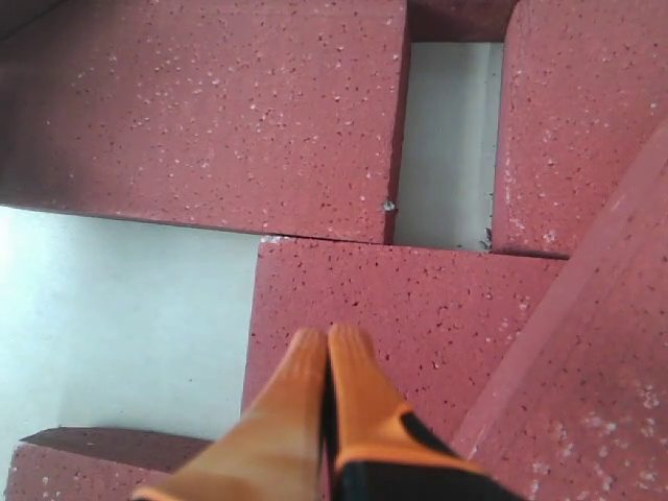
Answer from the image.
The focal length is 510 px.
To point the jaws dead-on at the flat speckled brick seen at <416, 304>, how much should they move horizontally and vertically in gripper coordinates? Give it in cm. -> right by 4.0 cm, down by 4.2 cm
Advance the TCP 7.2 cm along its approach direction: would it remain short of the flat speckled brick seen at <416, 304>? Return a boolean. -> true
